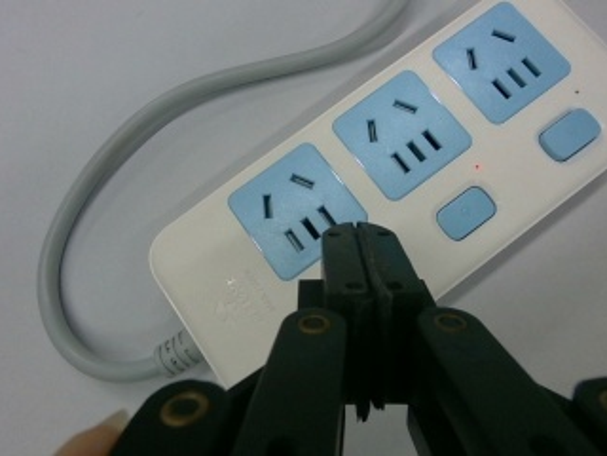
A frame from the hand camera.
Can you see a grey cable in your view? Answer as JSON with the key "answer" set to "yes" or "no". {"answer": "yes"}
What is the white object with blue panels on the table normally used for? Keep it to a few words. Powering several electrical devices
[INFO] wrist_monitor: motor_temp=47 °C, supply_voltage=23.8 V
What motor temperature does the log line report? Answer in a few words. 47 °C
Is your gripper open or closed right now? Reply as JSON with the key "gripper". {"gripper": "closed"}
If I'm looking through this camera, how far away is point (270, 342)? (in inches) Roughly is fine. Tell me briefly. 5 inches or so.
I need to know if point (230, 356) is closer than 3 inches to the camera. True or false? False.
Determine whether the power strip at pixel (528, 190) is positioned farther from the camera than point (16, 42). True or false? False.
